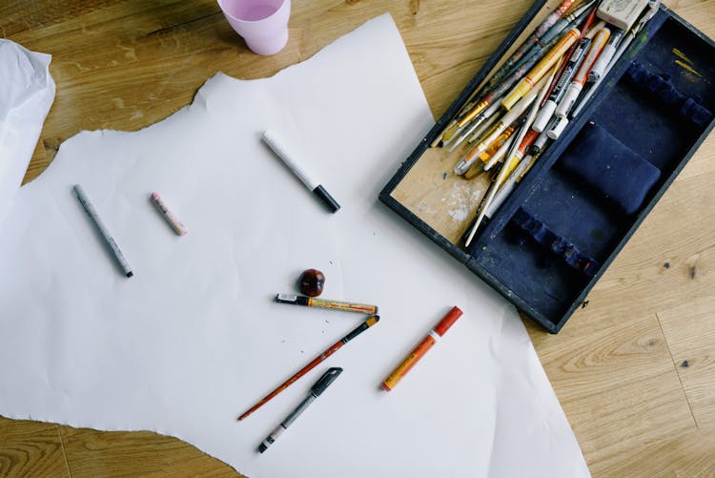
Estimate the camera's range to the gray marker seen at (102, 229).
Approximately 0.940 m.

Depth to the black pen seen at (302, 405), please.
0.915 m from the camera.

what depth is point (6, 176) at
It's 0.928 m away.

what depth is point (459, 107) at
Maybe 0.936 m.

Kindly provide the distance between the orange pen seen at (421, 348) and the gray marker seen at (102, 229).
About 0.409 m, straight-line.

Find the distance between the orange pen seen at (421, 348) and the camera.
Roughly 0.926 m.

